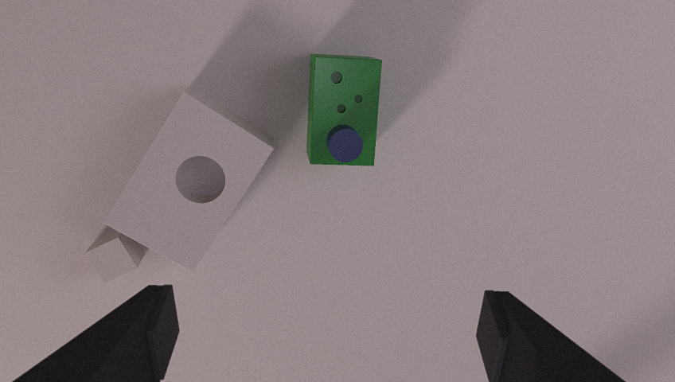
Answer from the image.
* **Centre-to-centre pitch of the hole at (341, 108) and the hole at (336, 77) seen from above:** 1 inch
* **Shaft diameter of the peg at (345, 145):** 1 inch
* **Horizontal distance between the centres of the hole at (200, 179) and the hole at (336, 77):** 5 inches
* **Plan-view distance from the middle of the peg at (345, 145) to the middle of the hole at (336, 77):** 2 inches
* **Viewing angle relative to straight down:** 17°
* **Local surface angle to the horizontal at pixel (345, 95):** 0°
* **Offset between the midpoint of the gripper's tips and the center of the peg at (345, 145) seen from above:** 2 inches
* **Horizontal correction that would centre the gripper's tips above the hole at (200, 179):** 3 inches
